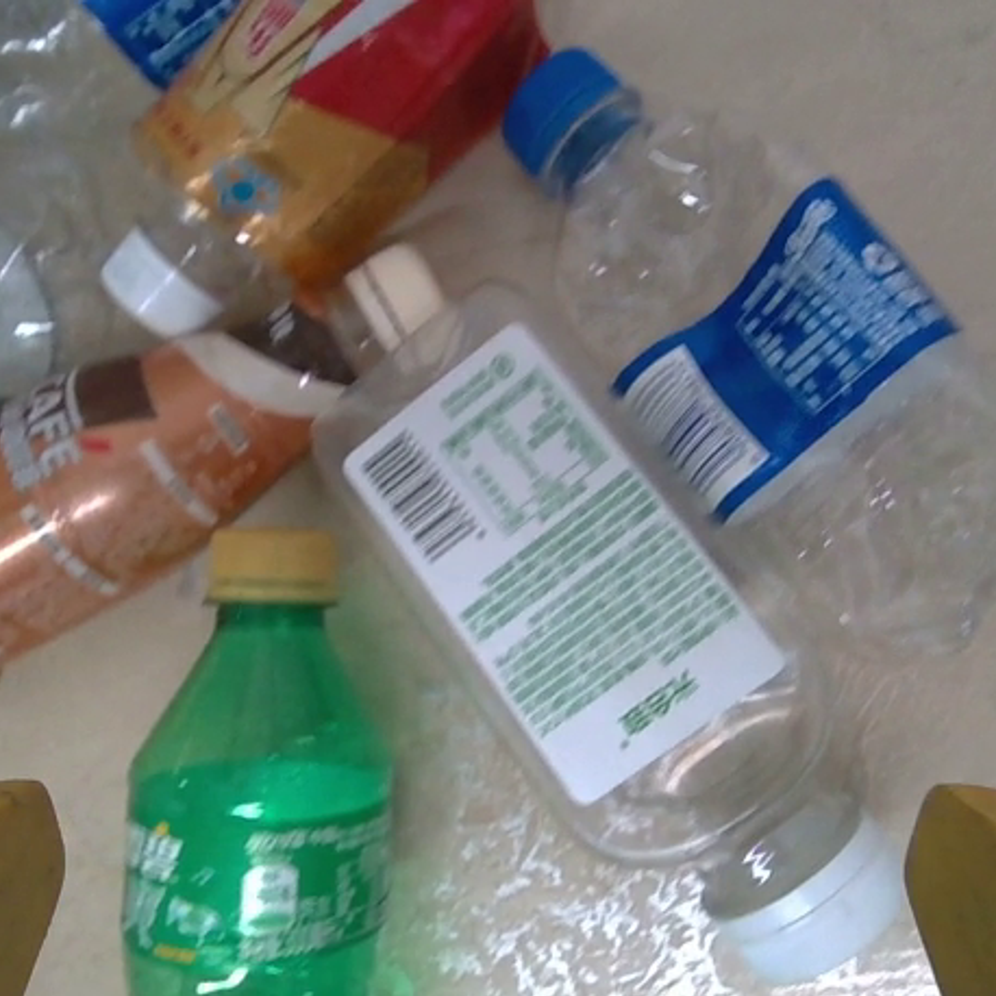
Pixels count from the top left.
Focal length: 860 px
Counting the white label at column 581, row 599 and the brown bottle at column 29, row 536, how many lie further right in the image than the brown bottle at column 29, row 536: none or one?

one

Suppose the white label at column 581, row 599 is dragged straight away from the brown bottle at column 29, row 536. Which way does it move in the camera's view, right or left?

right

